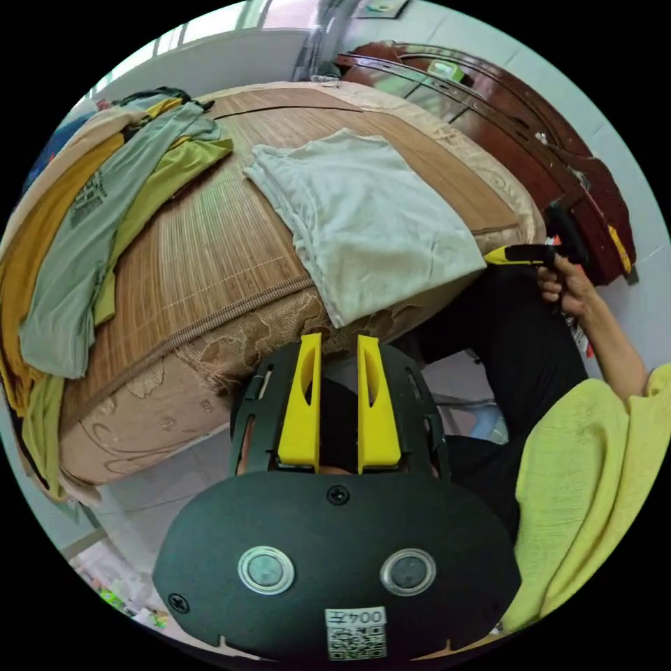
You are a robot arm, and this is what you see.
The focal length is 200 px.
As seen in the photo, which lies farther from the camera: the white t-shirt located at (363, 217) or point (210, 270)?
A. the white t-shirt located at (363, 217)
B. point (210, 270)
A
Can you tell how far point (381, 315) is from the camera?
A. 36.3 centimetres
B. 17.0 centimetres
A
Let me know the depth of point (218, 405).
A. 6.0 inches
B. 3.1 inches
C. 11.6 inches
C
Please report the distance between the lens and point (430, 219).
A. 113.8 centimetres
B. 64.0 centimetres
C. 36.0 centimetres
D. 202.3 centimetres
C
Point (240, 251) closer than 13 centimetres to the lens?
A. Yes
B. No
B
